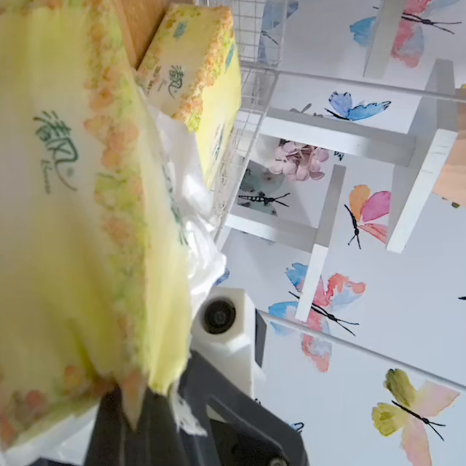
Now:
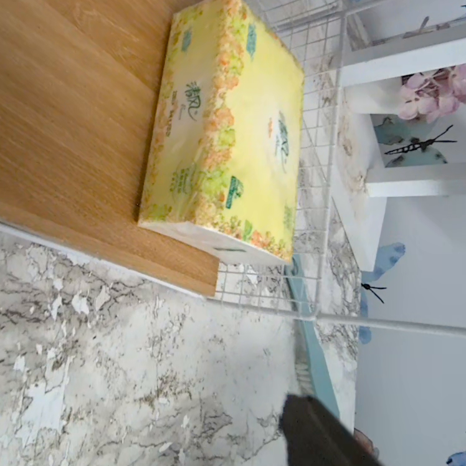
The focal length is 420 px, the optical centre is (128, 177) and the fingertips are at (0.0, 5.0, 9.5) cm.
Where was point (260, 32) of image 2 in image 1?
[235, 54]
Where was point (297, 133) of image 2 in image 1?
[224, 146]
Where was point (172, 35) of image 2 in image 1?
[166, 19]
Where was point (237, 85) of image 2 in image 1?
[212, 86]
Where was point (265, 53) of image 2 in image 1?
[232, 72]
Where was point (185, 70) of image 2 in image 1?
[173, 53]
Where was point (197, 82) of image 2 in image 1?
[182, 68]
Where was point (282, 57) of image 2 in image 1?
[238, 82]
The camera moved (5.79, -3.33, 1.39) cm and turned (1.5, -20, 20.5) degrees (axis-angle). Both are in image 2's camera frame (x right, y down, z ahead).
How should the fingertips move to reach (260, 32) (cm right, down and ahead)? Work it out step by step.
In image 1: (235, 54)
Lens distortion: small
Without the rotation = (235, 54) rotated by (-1.5, 20, -20.5) degrees = (349, -13)
Shift in x = 349 − 260 = 89 px
Pixels from centre = 349 − 128 = 221 px
Depth = (focal length × move right − pixels from centre × move ahead) ÷ shift = (420 × 5.79 − 221 × 1.39) ÷ 89 = (2431.8 − 307.19) ÷ 89 = 2124.61 ÷ 89 = 23.9 cm
Right of the camera ≈ 7.5 cm
Down from the camera ≈ -7.7 cm
From the fingertips = (right, down, depth) − fingertips = (7.5, -7.7, 23.9) − (0.0, 5.0, 9.5) = (7.5, -12.7, 14.4) cm
Between the fingers? no
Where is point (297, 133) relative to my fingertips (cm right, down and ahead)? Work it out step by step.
In image 1: (224, 146)
Lens distortion: small
Without the rotation = (224, 146) rotated by (-1.5, 20, -20.5) degrees = (376, 88)
Shift in x = 376 − 297 = 79 px
Pixels from centre = 376 − 128 = 248 px
Depth = (focal length × move right − pixels from centre × move ahead) ÷ shift = (420 × 5.79 − 248 × 1.39) ÷ 79 = (2431.8 − 344.72) ÷ 79 = 2087.08 ÷ 79 = 26.4 cm
Right of the camera ≈ 10.6 cm
Down from the camera ≈ -2.6 cm
From the fingertips = (right, down, depth) − fingertips = (10.6, -2.6, 26.4) − (0.0, 5.0, 9.5) = (10.6, -7.6, 16.9) cm
Between the fingers? no
